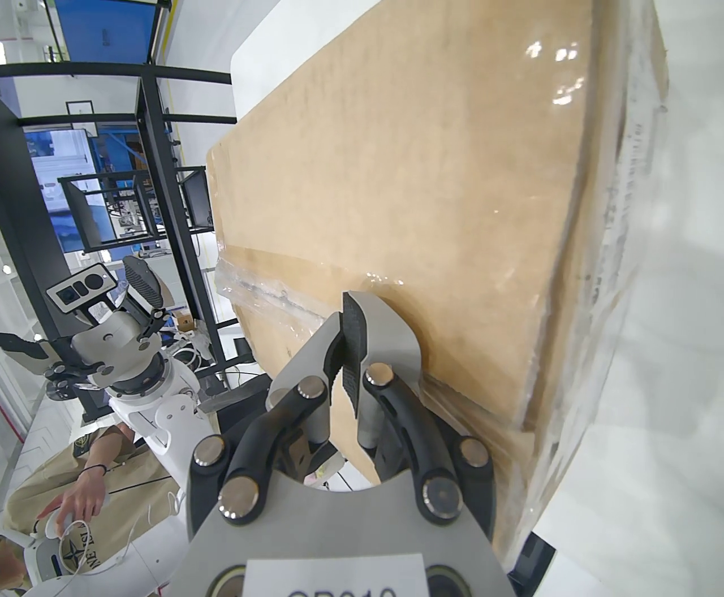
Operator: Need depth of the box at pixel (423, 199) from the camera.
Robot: 3.6 inches
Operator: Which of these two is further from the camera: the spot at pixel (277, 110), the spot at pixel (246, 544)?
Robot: the spot at pixel (277, 110)
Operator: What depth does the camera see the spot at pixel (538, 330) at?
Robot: 2.8 inches
